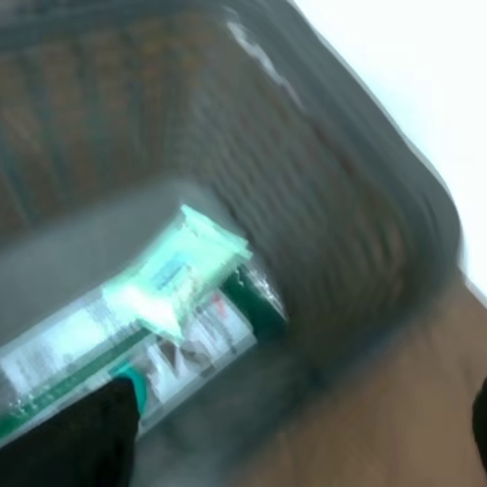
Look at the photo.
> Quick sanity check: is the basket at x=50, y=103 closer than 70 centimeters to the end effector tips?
Yes
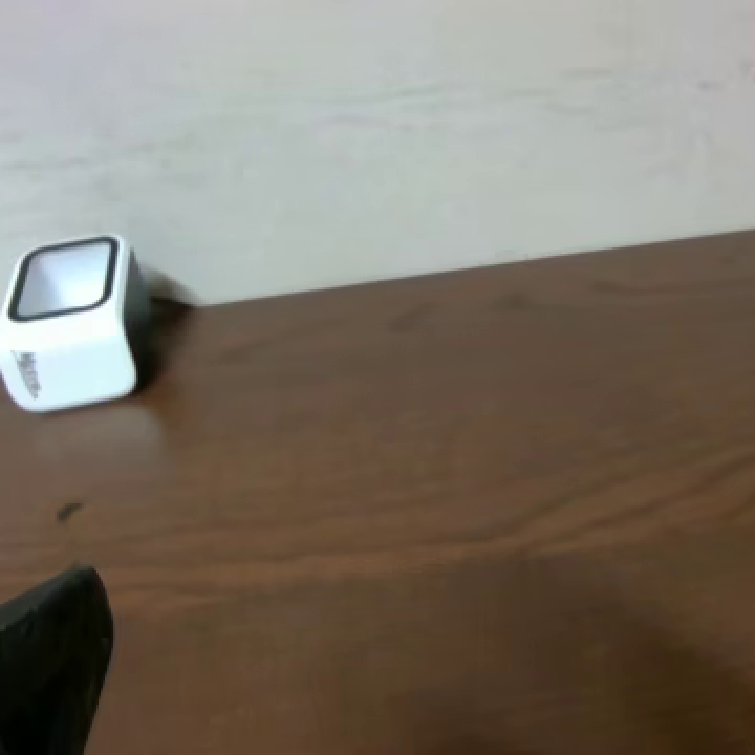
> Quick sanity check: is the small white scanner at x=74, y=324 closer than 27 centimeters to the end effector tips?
No
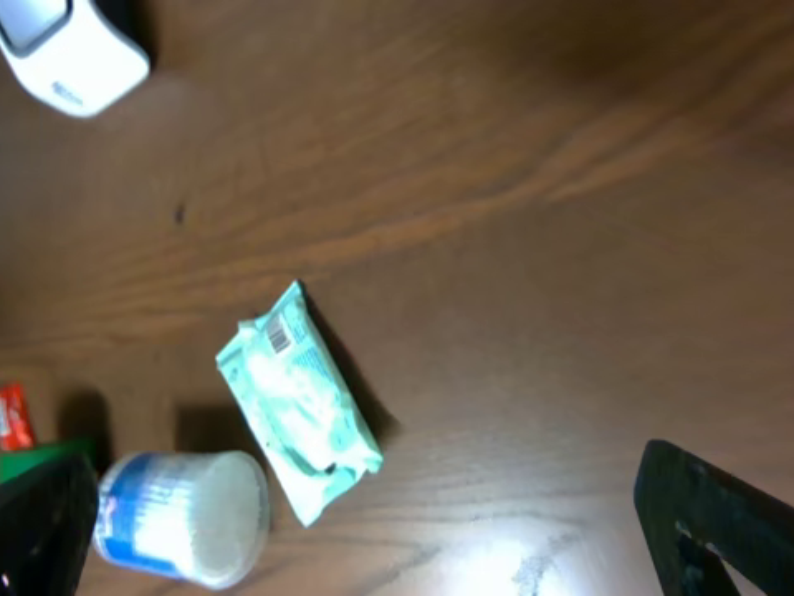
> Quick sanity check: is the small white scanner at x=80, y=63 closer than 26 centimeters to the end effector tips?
No
